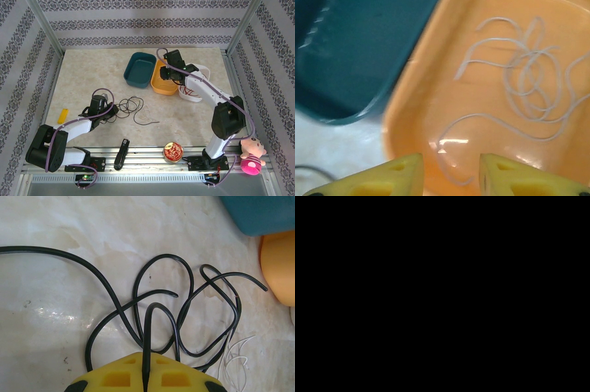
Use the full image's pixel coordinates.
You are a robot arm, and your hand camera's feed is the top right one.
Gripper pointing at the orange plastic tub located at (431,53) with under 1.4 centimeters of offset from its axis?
No.
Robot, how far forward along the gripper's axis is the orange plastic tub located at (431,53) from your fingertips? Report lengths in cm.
15.1 centimeters.
